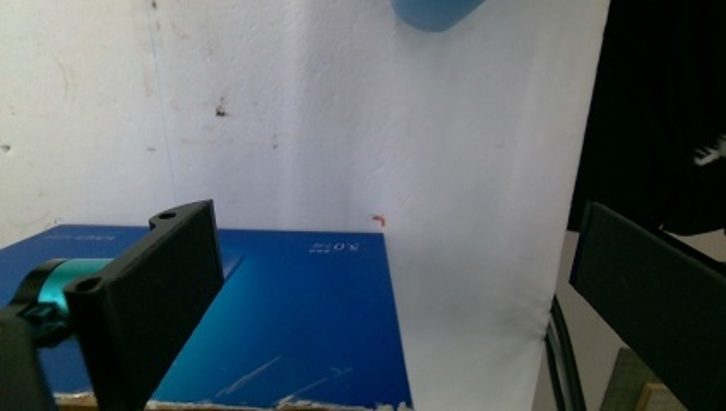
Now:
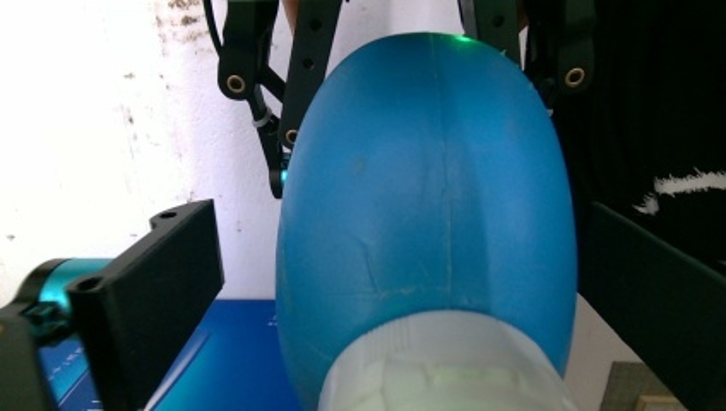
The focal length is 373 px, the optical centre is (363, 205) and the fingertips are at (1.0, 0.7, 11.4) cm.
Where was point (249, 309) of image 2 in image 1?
[284, 237]
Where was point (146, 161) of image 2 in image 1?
[169, 58]
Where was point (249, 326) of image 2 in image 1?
[287, 252]
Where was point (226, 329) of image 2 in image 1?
[262, 254]
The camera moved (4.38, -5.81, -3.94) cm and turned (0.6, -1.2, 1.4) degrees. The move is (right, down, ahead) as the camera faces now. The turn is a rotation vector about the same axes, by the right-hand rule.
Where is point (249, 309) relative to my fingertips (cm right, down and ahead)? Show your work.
Match in image 1: (284, 237)
Lens distortion: small
Corrected for the turn = (284, 237) rotated by (-0.6, 1.2, -1.4) degrees = (293, 243)
Parallax in y = 243 - 309 = -66 px
Pixels from centre = 243 - 205 = 38 px
Depth = (focal length × move down - pixels from centre × move ahead) / parallax = (373 × (-5.81) - 38 × (-3.94)) / (-66) = (-2167.13 - (-149.72)) / (-66) = -2017.41 / (-66) = 30.6 cm
Right of the camera = (x - centre x) × depth / focal length = (249 - 363) × 30.6 / 373 = -9.4 cm
Down from the camera = (y - centre y) × depth / focal length = (309 - 205) × 30.6 / 373 = 8.5 cm
From the fingertips = (right, down, depth) - fingertips = (-9.4, 8.5, 30.6) - (1.0, 0.7, 11.4) = (-10.4, 7.8, 19.2) cm
Between the fingers? no
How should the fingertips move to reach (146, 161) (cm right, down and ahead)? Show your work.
Match in image 1: (169, 58)
Lens distortion: small
Corrected for the turn = (169, 58) rotated by (-0.6, 1.2, -1.4) degrees = (176, 69)
Parallax in y = 69 - 161 = -92 px
Pixels from centre = 69 - 205 = -136 px
Depth = (focal length × move down - pixels from centre × move ahead) / parallax = (373 × (-5.81) - (-136) × (-3.94)) / (-92) = (-2167.13 - 535.84) / (-92) = -2702.97 / (-92) = 29.4 cm
Right of the camera = (x - centre x) × depth / focal length = (146 - 363) × 29.4 / 373 = -17.1 cm
Down from the camera = (y - centre y) × depth / focal length = (161 - 205) × 29.4 / 373 = -3.5 cm
From the fingertips = (right, down, depth) - fingertips = (-17.1, -3.5, 29.4) - (1.0, 0.7, 11.4) = (-18.1, -4.2, 18.0) cm
Between the fingers? no
